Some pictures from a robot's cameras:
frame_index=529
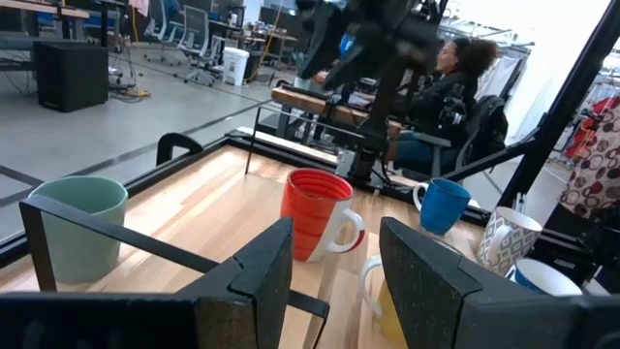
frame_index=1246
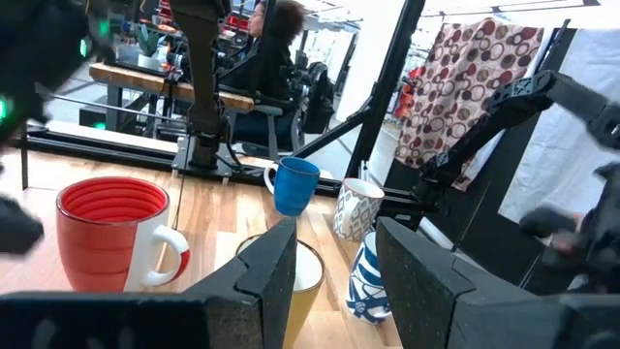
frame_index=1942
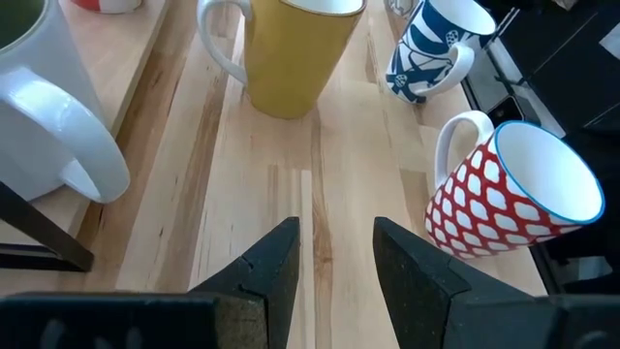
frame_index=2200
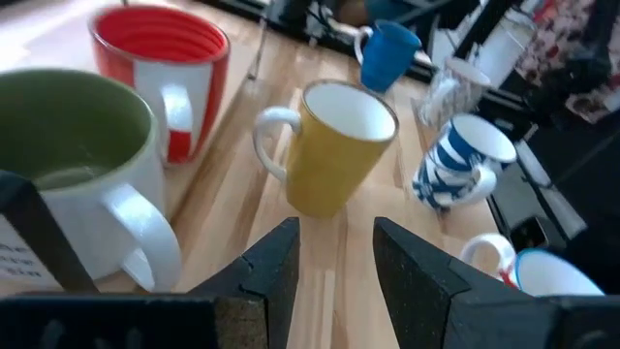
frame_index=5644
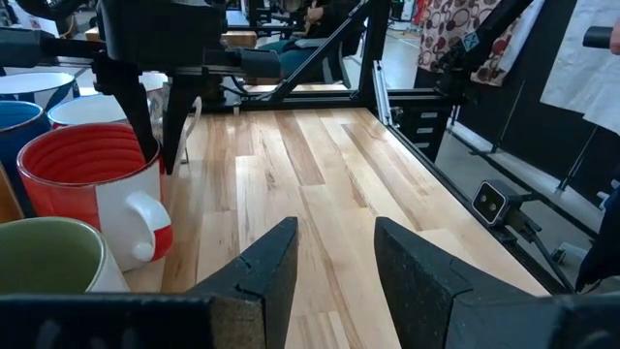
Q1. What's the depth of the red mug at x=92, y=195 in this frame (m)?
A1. 0.19 m.

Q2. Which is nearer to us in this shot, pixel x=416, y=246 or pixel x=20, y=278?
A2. Pixel x=416, y=246 is in front.

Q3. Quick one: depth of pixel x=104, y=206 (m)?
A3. I'd estimate 0.20 m.

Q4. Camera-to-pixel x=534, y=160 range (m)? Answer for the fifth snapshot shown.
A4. Looks like 2.07 m.

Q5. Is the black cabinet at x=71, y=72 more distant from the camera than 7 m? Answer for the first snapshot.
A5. no

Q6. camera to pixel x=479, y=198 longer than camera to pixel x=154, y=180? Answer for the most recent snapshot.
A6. yes

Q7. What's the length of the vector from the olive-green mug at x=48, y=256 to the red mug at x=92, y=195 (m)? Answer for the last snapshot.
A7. Close to 0.05 m.

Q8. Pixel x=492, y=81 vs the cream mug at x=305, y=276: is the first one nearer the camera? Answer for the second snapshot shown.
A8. no

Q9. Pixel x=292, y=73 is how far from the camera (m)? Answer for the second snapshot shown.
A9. Roughly 1.88 m.

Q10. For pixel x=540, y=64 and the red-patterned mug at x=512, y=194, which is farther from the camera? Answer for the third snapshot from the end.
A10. My answer is pixel x=540, y=64.

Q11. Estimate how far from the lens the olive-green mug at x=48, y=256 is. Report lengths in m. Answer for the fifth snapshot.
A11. Roughly 0.19 m.

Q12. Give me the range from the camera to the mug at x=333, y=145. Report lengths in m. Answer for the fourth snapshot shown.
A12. It's about 0.26 m away.

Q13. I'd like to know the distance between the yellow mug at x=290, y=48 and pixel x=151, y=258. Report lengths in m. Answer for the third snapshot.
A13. Just about 0.18 m.

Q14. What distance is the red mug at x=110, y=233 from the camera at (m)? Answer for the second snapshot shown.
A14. 0.25 m.

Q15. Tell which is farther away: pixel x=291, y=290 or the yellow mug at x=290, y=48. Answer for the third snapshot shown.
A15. The yellow mug at x=290, y=48, I'd say.

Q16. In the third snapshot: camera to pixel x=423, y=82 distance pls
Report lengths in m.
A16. The camera is 0.35 m from pixel x=423, y=82.

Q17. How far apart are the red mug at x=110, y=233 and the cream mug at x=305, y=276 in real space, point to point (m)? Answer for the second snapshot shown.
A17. It's about 0.18 m.

